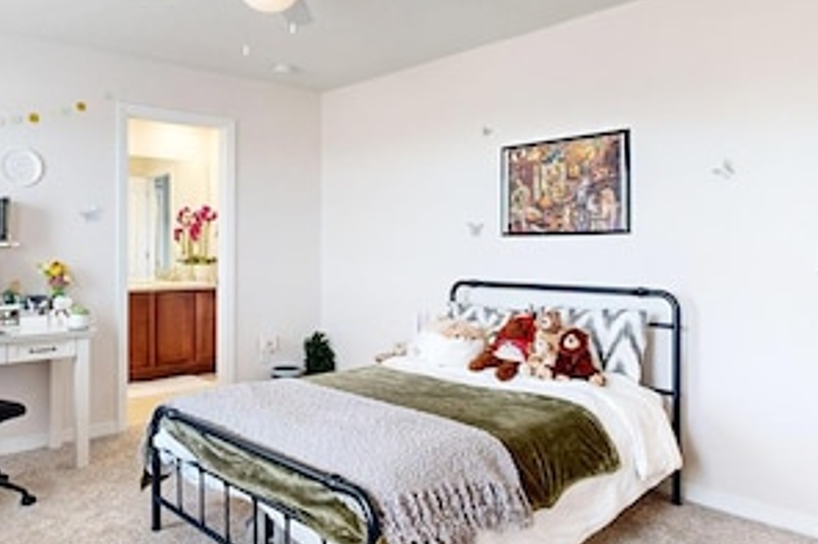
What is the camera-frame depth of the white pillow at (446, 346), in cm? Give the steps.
Edges: (410, 345), (480, 354)
Real size across the view ≈ 37.5 cm
Size in pixels = sqrt((480 - 410)^2 + (354 - 345)^2) = 71 px
Focal length ≈ 680 px
Distance = focal length * real size / size in pixels = 680 * 37.5 / 71 = 359.2 cm
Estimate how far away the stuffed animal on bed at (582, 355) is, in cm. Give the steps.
Edges: (578, 327), (578, 380)
Real size across the view ≈ 25.7 cm
Size in pixels = 380 - 327 = 53 px
Distance = focal length * real size / size in pixels = 680 * 25.7 / 53 = 329.7 cm
